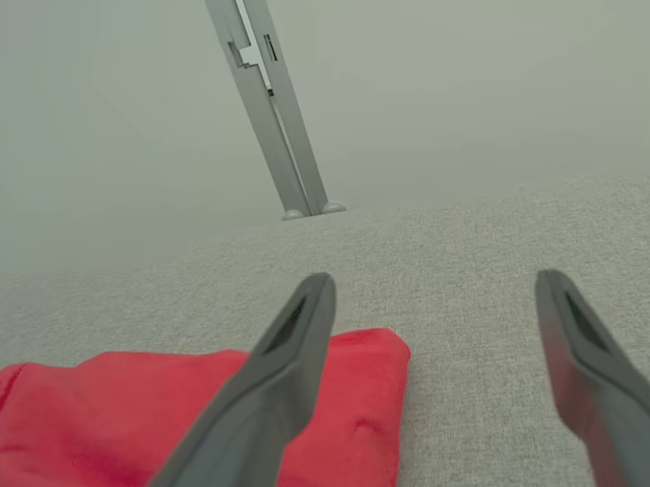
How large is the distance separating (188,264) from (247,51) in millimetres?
400

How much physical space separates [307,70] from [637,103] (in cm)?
48.3

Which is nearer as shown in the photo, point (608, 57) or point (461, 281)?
point (461, 281)

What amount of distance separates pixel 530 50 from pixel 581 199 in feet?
1.237

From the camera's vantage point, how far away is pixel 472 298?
0.294m

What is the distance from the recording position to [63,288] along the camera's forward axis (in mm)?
484

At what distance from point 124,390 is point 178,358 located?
0.088 feet

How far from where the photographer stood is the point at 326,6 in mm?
682

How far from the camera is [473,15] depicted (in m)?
0.650

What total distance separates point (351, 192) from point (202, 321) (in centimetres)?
49.3

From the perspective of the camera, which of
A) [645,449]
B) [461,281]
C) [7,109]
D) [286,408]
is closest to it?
[645,449]

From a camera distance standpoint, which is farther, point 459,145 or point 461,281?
point 459,145

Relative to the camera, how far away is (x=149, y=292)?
422 millimetres

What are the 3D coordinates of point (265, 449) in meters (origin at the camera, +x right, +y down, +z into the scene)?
(-0.008, 0.031, 0.076)

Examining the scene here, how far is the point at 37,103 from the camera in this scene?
0.823 m

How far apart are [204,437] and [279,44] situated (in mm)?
716

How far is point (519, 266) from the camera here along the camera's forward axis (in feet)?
1.021

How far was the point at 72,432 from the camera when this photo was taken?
0.235 m

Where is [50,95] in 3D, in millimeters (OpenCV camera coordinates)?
(-398, -217, 813)

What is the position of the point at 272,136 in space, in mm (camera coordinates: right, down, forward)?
(-75, -162, 789)

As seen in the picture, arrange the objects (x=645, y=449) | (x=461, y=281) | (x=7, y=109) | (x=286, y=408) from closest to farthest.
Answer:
(x=645, y=449) < (x=286, y=408) < (x=461, y=281) < (x=7, y=109)

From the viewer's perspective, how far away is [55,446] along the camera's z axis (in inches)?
9.10

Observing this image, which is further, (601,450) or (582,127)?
(582,127)
